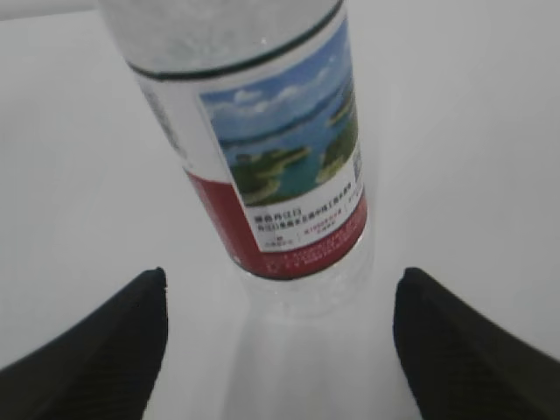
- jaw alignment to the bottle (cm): 0.7 to the left; 5.5 up
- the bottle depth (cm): 10.3
